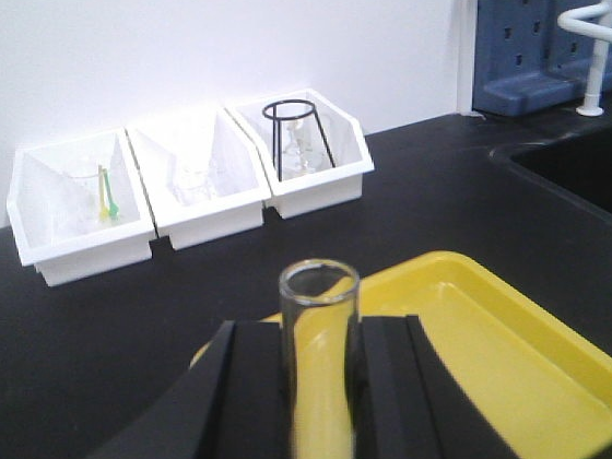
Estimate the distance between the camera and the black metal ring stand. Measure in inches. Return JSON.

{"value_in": 32.3}

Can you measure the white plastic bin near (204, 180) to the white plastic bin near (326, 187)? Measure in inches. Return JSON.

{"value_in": 8.7}

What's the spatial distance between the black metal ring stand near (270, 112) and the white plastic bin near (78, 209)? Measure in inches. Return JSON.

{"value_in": 12.6}

